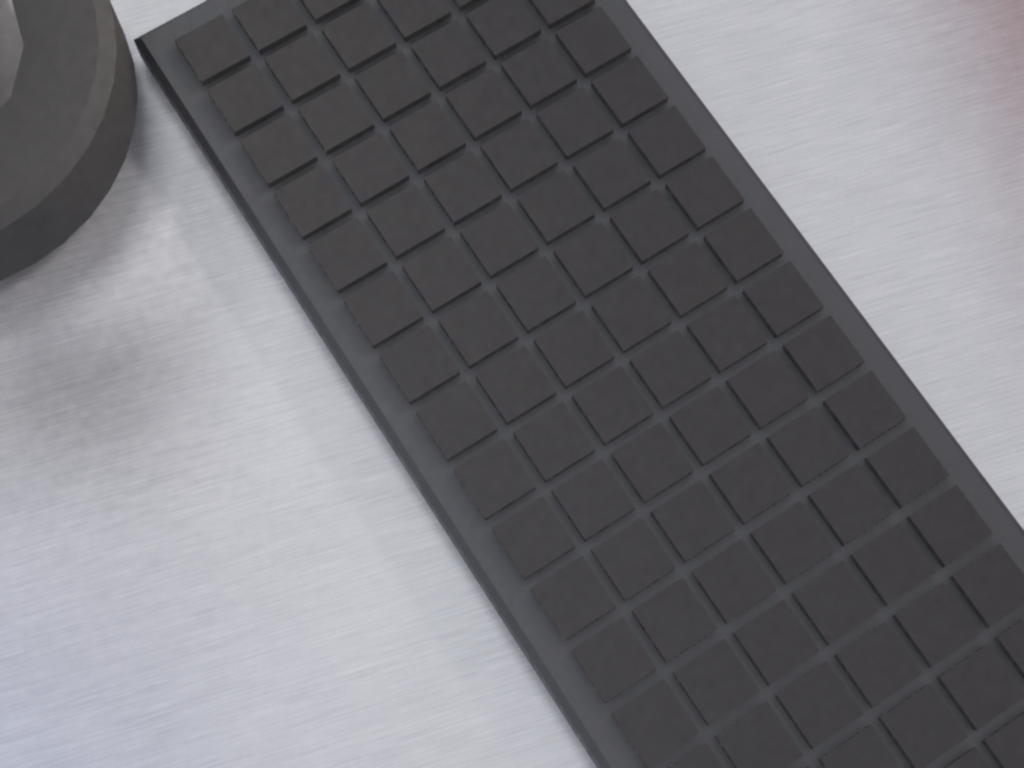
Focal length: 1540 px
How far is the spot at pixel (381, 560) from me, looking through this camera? 42.1cm
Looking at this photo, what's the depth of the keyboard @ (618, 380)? 41.9cm
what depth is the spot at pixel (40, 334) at 43.8cm
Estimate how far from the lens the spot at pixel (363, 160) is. 43.7cm
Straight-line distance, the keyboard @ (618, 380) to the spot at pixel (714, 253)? 4.7cm
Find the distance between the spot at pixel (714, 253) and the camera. 43.3cm
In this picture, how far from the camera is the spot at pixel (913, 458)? 41.4cm
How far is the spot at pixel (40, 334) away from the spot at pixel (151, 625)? 9.0cm
